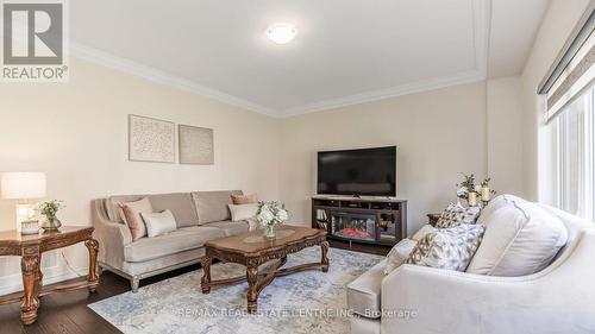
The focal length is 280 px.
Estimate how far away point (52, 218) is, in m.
2.547
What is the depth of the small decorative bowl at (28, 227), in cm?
241.4
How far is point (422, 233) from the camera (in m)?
2.771
